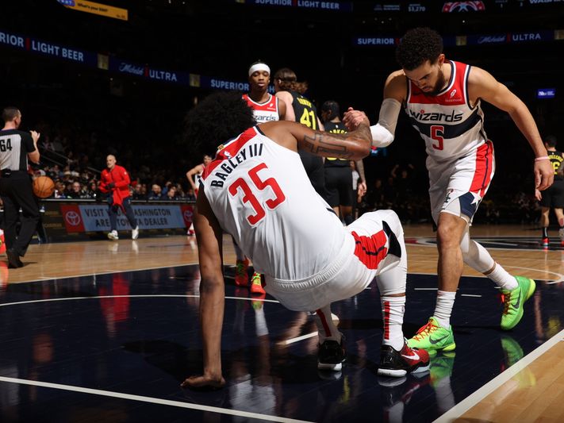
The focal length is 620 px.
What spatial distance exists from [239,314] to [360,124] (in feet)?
6.79

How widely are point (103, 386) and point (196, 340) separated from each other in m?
0.99

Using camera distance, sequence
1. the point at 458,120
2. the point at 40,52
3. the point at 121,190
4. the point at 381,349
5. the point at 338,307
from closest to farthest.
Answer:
the point at 381,349 → the point at 458,120 → the point at 338,307 → the point at 121,190 → the point at 40,52

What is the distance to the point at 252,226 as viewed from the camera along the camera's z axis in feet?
8.29

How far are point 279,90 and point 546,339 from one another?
3.19 metres

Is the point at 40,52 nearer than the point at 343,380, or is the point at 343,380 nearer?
the point at 343,380

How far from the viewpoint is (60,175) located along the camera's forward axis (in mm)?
16809

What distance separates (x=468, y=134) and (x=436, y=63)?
58 centimetres

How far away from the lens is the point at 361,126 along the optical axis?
2.87m

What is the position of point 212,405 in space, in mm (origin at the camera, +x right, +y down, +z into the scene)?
(-273, 767, 2436)

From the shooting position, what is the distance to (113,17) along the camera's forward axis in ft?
75.6

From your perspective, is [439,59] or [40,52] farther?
[40,52]

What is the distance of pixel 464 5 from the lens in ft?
97.3

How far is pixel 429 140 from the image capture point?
3855mm

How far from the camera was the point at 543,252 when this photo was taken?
10.0 metres

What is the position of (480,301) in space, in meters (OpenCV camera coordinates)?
(1.63, 0.74, 5.08)

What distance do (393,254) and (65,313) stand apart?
8.73ft

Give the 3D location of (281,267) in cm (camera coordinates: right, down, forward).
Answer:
(0, 23, 254)

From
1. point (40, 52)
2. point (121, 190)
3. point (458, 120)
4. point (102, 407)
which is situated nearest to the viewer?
point (102, 407)

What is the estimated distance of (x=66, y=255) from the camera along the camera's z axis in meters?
9.55

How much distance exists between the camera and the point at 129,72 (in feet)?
75.7

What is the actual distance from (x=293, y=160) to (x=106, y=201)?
1270cm

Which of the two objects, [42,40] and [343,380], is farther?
[42,40]
